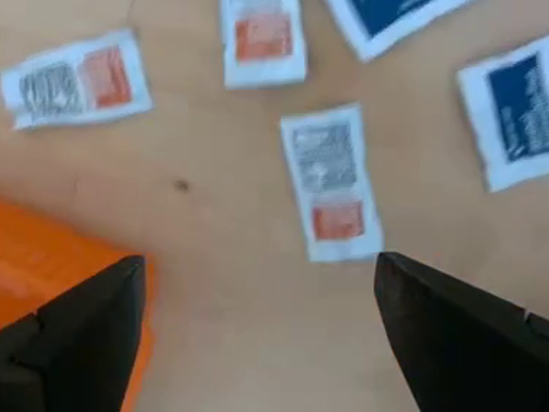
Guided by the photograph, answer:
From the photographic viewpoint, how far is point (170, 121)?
0.190 metres

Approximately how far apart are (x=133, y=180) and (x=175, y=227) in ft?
0.091

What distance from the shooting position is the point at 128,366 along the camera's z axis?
89 millimetres

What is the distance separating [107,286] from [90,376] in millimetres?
17

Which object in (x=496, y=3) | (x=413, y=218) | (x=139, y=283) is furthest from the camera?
(x=413, y=218)

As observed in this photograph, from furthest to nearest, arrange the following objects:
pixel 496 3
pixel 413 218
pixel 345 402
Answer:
1. pixel 345 402
2. pixel 413 218
3. pixel 496 3

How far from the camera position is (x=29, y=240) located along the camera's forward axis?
0.182 meters

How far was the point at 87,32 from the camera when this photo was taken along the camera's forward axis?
17.8 centimetres

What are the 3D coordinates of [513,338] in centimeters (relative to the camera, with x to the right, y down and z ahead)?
(3.3, 1.8, 7.0)

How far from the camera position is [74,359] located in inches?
2.51

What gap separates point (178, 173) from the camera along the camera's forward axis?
0.647 ft

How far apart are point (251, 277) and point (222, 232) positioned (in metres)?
0.025

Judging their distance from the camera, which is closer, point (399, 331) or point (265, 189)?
point (399, 331)

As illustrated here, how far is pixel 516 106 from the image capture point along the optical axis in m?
0.176

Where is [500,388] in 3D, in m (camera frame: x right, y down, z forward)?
(0.032, 0.026, 0.072)

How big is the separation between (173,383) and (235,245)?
0.086 m

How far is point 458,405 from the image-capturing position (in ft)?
0.267

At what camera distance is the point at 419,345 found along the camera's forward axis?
0.302 ft

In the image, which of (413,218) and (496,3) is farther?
(413,218)

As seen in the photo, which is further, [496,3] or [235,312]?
[235,312]

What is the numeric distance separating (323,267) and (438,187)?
0.056 meters

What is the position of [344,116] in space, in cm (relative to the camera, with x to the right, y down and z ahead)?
(2.6, -3.4, 18.4)

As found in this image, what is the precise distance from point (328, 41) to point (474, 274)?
11.0 centimetres
